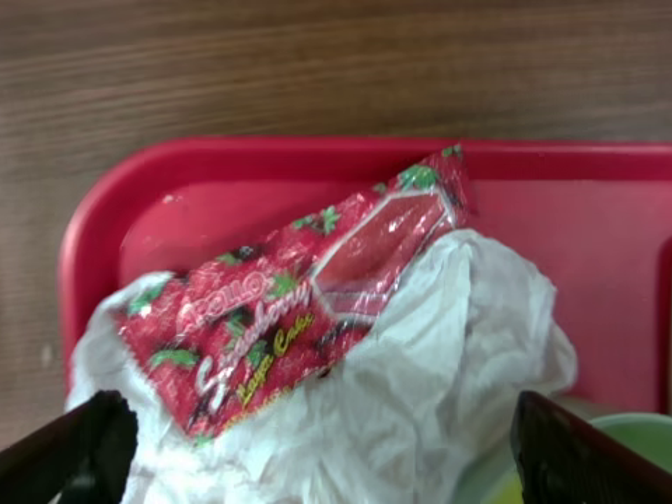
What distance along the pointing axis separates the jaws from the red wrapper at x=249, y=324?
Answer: 6.2 cm
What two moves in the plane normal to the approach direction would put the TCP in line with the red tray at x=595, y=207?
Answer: Right: 11.4 cm, up: 0.6 cm
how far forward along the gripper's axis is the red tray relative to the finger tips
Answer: 10.8 cm
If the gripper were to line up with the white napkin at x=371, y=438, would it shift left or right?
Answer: Right
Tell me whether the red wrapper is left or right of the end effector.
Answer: Left
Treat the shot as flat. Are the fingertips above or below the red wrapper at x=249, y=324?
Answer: Below
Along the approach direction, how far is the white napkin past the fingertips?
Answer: 4.0 cm
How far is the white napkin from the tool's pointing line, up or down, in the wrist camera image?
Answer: Down: 5.3 cm
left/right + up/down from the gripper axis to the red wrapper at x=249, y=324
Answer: Left: 2.5 cm, down: 2.1 cm
